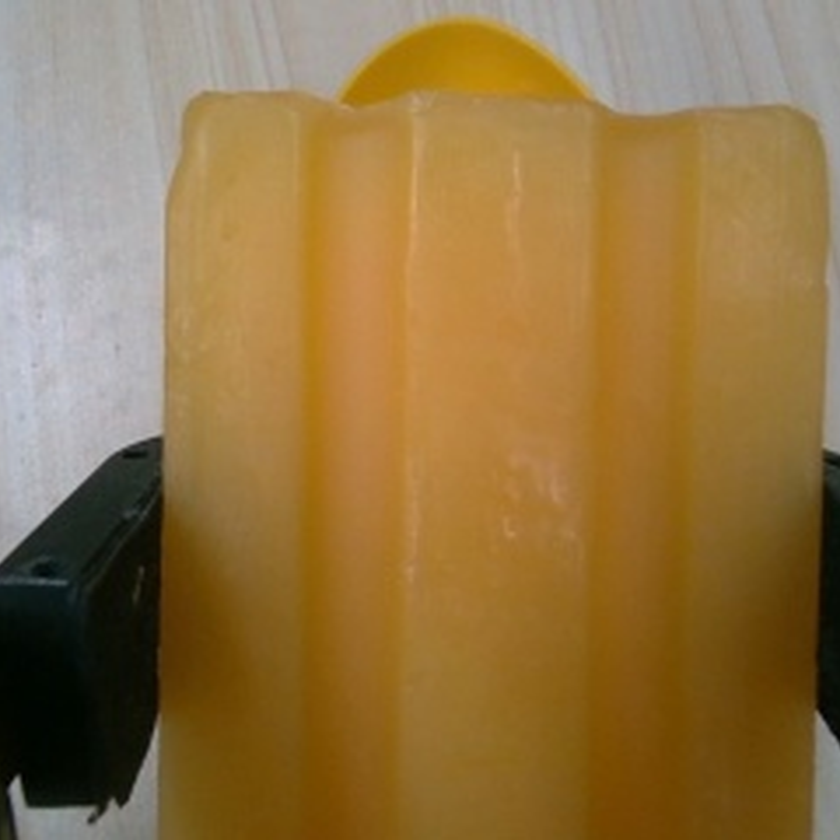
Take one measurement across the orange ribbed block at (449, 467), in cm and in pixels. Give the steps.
Actual span ≈ 6.6 cm
Endpoints: (166, 467), (817, 467)
Span in the image = 817 - 166 = 651 px
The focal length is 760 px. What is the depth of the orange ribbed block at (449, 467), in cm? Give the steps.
Depth = focal length * actual span / span in the image = 760 * 6.6 / 651 = 7.7 cm
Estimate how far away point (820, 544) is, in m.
0.08
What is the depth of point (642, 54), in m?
0.22
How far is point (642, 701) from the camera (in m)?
0.07
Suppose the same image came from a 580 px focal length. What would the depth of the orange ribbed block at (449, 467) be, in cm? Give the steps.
Depth = focal length * actual span / span in the image = 580 * 6.6 / 651 = 5.9 cm
